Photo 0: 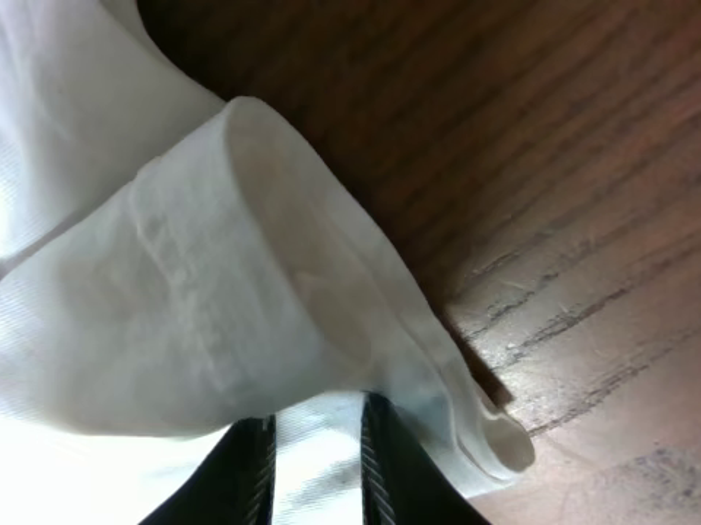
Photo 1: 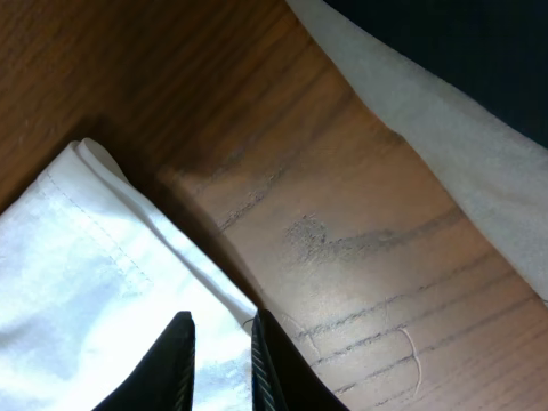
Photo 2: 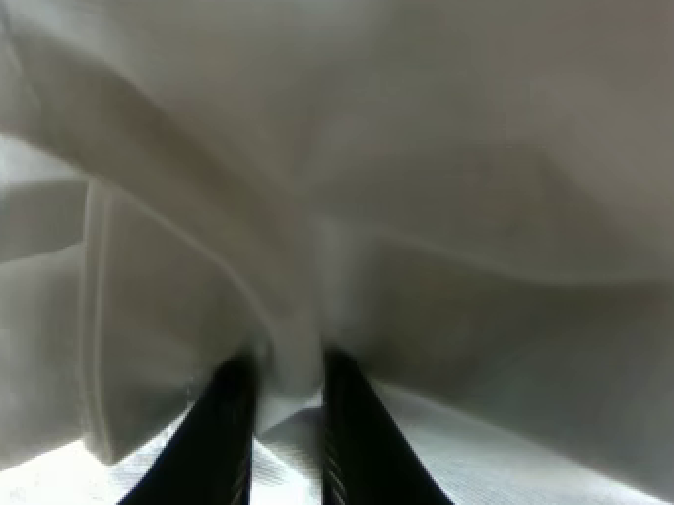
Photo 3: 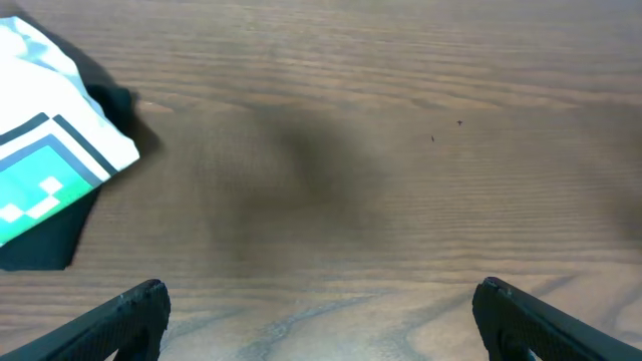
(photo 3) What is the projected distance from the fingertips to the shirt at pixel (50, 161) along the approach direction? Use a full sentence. The axial distance from the jaws to the shirt at pixel (50, 161) is 4.8 inches.
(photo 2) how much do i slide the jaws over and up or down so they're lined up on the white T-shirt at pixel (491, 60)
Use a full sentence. For a straight-on approach to the white T-shirt at pixel (491, 60), shift the end effector 1.1 inches to the right and 1.9 inches up.
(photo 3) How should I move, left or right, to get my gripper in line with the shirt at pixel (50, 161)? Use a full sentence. To line up with the shirt at pixel (50, 161), the gripper must shift left.
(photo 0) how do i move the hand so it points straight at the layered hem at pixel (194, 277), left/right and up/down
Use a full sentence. The gripper is lined up with the layered hem at pixel (194, 277) once it moves 0.9 inches to the left and 1.3 inches up.
